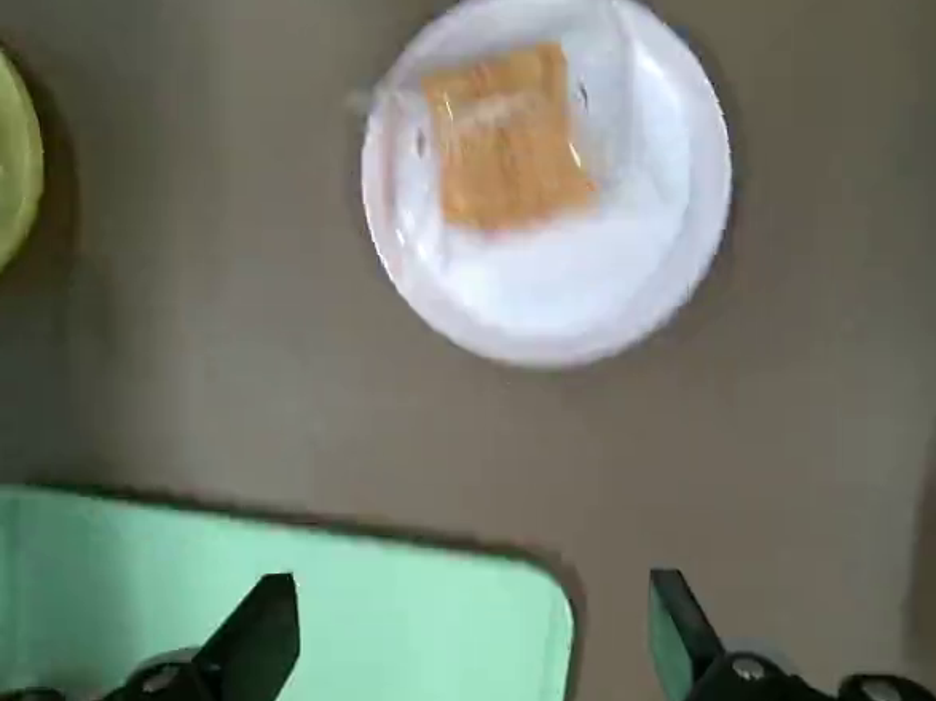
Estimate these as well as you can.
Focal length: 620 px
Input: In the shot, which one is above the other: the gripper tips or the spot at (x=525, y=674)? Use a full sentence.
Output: In the shot, the gripper tips are above the spot at (x=525, y=674).
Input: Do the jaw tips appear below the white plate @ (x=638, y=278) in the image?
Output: Yes.
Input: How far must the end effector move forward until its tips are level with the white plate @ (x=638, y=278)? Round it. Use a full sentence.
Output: Counting only the direction the gripper points, the white plate is ahead of the jaw tips by 18 cm.
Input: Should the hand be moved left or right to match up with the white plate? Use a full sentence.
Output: The lateral correction needed for the white plate is to the right.
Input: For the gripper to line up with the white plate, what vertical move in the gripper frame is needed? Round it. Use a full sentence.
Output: For the arm to point straight at the white plate, its up/down shift in the gripper's own frame is 8 cm up.
